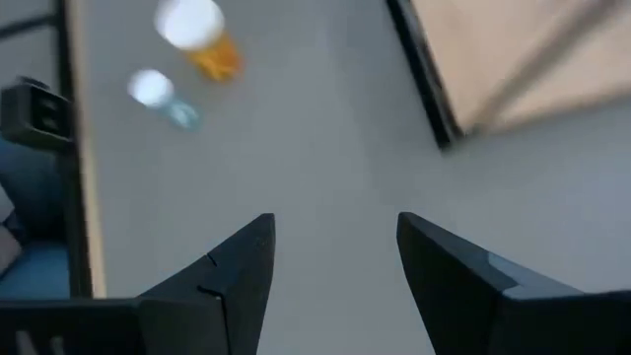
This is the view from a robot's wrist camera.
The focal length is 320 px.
[request] L/R offset to the white cap @ x=150, y=87 from the tips? Answer in a sentence.
[reply] I'd say 5.0 in to the left.
[request] What's the range from the camera to the white cap @ x=150, y=87? Tell me briefly.
[reply] Maybe 9.1 in.
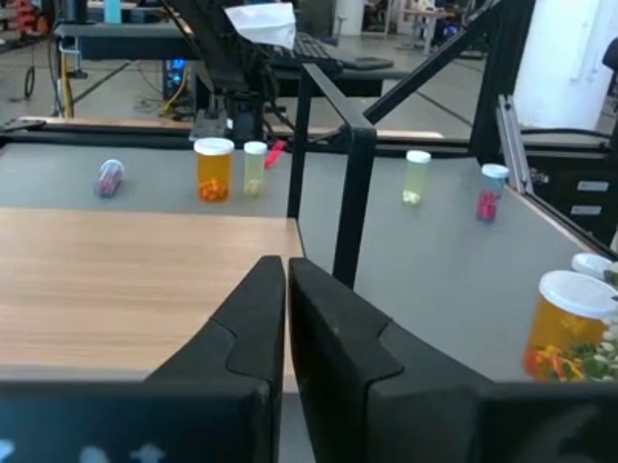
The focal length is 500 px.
[request] L/R offset to the white cap @ x=580, y=294 from the tips? Answer in a sentence.
[reply] I'd say 7.9 in to the right.
[request] What's the range from the camera to the white cap @ x=580, y=294? Tell me briefly.
[reply] Maybe 12.1 in.
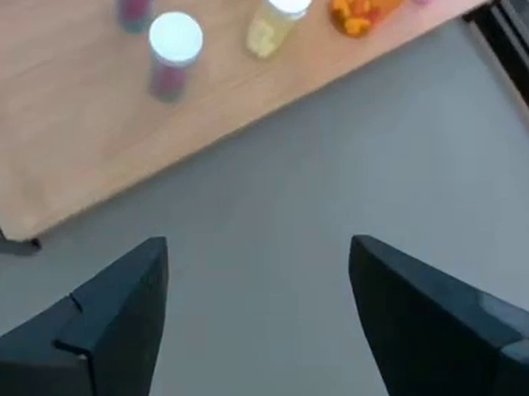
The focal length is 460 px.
[request] L/R offset to the white cap @ x=175, y=31 from the tips? Answer in a sentence.
[reply] I'd say 1.3 in to the left.
[request] What's the range from the camera to the white cap @ x=175, y=31? Tell me briefly.
[reply] Maybe 8.8 in.
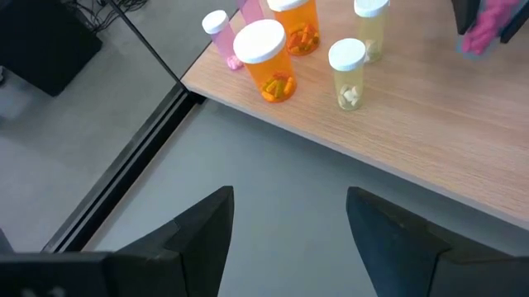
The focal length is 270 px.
[request] L/R offset to the small pink bottle @ x=216, y=21 from the tips? Answer in a sentence.
[reply] I'd say 2.4 in to the left.
[request] What's the range from the camera to the small pink bottle @ x=216, y=21? Tell me briefly.
[reply] Maybe 10.3 in.
